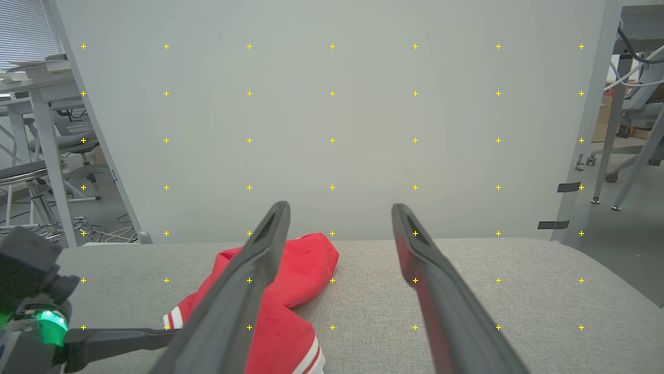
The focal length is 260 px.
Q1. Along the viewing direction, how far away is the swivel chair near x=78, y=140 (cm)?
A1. about 203.0 cm

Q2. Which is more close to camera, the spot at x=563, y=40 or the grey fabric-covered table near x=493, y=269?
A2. the grey fabric-covered table near x=493, y=269

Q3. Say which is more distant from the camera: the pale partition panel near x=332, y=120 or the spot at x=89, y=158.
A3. the spot at x=89, y=158

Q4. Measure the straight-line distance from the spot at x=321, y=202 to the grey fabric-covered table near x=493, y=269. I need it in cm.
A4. about 40.5 cm

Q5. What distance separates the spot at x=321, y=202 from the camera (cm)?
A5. about 65.7 cm

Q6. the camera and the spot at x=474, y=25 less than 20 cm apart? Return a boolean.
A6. false

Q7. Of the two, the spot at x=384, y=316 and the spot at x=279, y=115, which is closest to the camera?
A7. the spot at x=384, y=316

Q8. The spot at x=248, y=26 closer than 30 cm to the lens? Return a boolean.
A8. false

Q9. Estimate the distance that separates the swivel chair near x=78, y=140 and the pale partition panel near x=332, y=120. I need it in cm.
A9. about 257.9 cm

